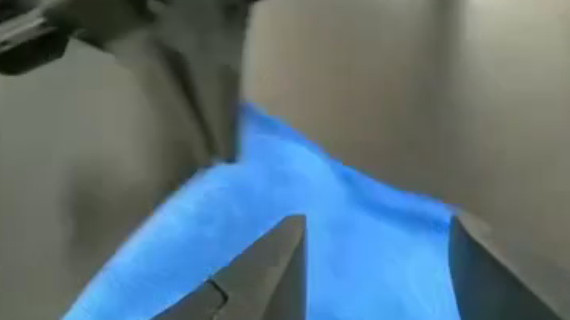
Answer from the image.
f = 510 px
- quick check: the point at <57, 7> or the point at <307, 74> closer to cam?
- That's the point at <57, 7>.
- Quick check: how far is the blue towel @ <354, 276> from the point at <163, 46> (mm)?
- 115 millimetres
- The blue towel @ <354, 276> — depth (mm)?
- Roughly 204 millimetres from the viewpoint.
